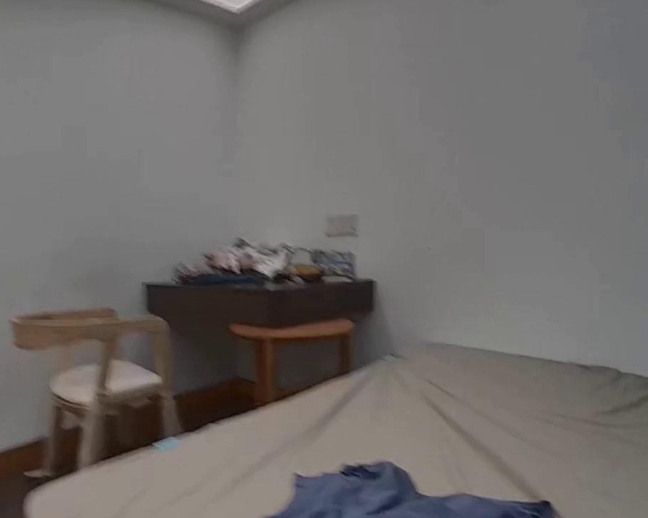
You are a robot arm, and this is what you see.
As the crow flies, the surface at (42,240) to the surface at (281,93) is 4.5 ft.
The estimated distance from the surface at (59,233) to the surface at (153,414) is 3.0 ft.
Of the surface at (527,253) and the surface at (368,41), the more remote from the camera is the surface at (368,41).
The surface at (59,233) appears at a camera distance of 5.1 ft.
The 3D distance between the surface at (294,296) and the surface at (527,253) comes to 2.8 ft.
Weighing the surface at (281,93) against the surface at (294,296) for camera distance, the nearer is the surface at (294,296).
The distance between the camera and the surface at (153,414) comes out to 5.4 ft.
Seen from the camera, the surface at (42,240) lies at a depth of 4.9 ft.
